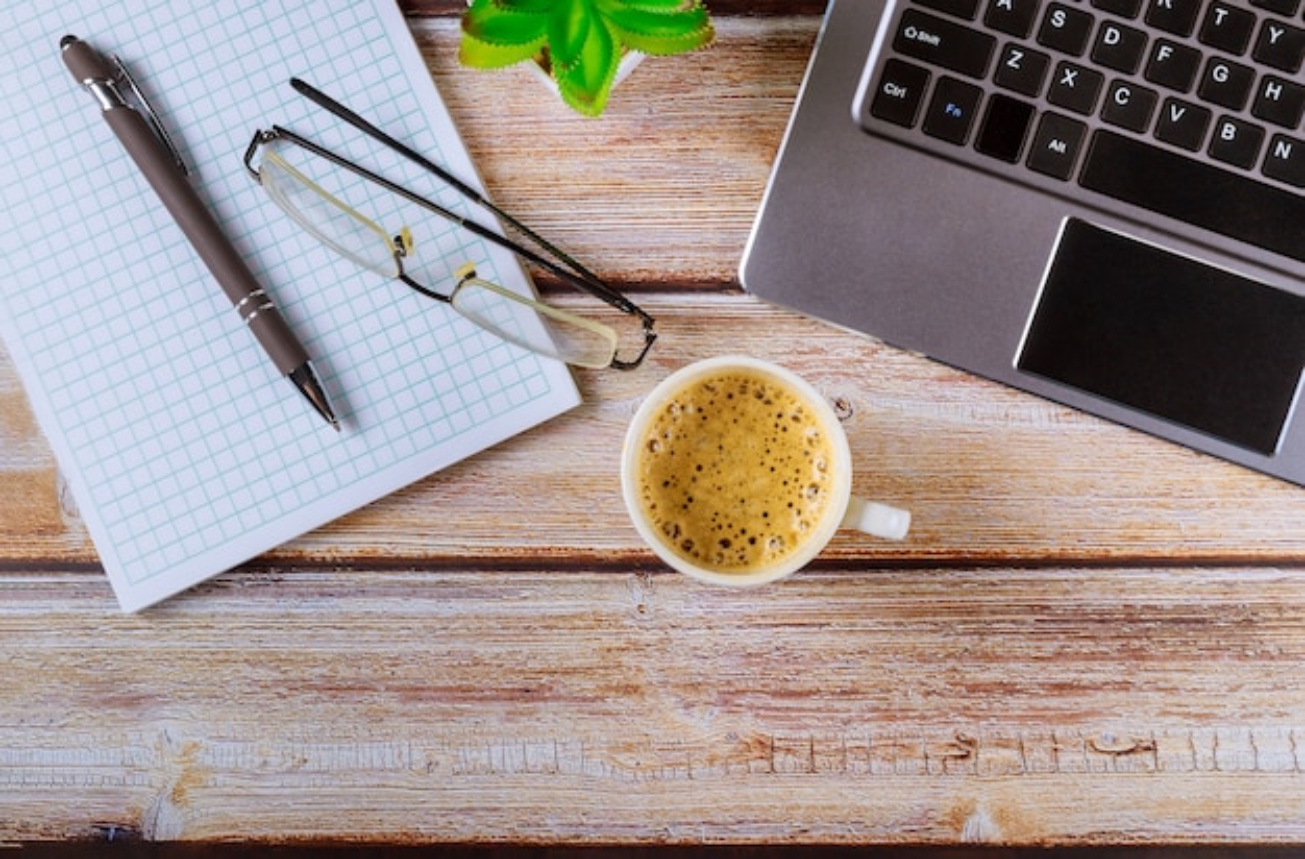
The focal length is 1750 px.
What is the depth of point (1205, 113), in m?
0.509
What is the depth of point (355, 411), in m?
0.551
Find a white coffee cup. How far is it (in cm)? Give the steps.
Position in the image: (739, 493)
Opposite edges: (626, 432), (905, 532)
Size in the image = √((905 - 626)² + (532 - 432)²) = 296 px
Real size ≈ 9.1 cm
Depth = focal length · real size / size in the image = 1750 · 9.1 / 296 = 53.8 cm
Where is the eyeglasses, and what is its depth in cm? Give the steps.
Position in the image: (399, 247)
Opposite edges: (253, 142), (641, 359)
Size in the image = √((641 - 253)² + (359 - 142)²) = 445 px
Real size ≈ 14.0 cm
Depth = focal length · real size / size in the image = 1750 · 14.0 / 445 = 55.1 cm
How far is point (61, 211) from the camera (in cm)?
55.3
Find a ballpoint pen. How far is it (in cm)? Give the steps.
Position in the image: (194, 215)
Opposite edges: (69, 36), (336, 428)
Size in the image = √((336 - 69)² + (428 - 36)²) = 474 px
Real size ≈ 14.7 cm
Depth = focal length · real size / size in the image = 1750 · 14.7 / 474 = 54.3 cm
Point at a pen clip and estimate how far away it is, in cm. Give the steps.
Position in the image: (149, 111)
Opposite edges: (111, 55), (188, 174)
Size in the image = √((188 - 111)² + (174 - 55)²) = 142 px
Real size ≈ 4.5 cm
Depth = focal length · real size / size in the image = 1750 · 4.5 / 142 = 55.5 cm
